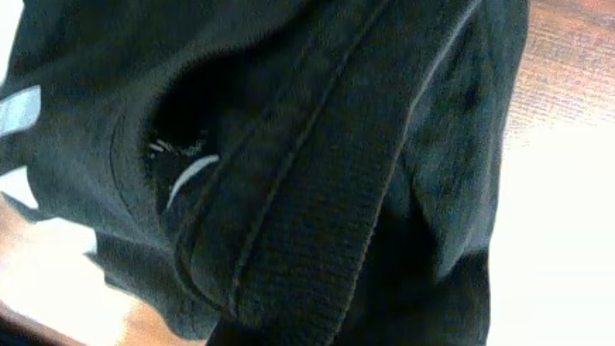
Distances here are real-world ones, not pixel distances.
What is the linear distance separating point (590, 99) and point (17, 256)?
1.168 feet

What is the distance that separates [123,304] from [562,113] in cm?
28.0

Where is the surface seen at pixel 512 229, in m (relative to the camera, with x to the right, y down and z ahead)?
(0.092, 0.025, 0.220)

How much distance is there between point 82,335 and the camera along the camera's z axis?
1.097 feet

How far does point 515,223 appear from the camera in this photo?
21.8 cm

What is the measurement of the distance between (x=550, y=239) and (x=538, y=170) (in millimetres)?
35

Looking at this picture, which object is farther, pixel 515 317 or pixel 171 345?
pixel 171 345

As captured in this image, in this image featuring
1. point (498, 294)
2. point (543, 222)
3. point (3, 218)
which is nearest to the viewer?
point (543, 222)

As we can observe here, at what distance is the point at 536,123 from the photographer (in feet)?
0.648

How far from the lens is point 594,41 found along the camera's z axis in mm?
180

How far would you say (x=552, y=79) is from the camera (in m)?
0.189

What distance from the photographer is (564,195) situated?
0.683ft

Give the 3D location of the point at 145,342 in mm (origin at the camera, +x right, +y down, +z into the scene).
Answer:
(-115, 121, 319)

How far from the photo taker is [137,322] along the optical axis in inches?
12.28

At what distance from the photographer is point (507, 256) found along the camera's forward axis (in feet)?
0.743

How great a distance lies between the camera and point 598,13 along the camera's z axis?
6.93 inches

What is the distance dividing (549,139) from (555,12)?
2.01 inches

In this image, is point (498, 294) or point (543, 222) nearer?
point (543, 222)

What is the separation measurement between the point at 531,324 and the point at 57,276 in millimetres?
298

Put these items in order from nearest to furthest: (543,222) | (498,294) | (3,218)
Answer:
(543,222) < (498,294) < (3,218)

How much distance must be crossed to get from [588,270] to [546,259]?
0.018 meters

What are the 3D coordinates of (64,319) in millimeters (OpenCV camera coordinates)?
(-185, 112, 333)
